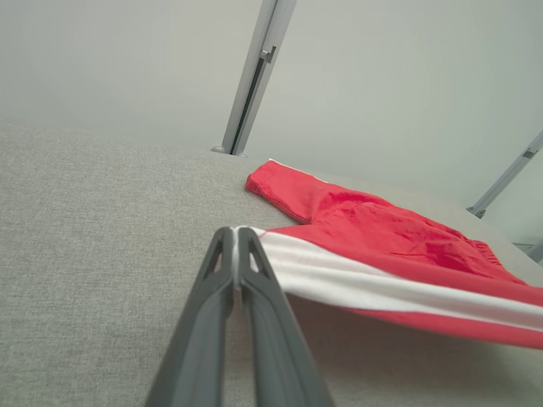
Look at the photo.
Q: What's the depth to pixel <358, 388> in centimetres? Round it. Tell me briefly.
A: Approximately 19cm.
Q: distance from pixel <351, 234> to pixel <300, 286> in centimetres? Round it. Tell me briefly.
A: Around 23cm.
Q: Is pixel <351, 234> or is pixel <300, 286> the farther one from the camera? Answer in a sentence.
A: That's pixel <351, 234>.
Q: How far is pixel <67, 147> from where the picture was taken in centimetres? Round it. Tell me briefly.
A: Maybe 29cm.
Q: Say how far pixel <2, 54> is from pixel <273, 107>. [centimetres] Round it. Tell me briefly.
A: roughly 59cm
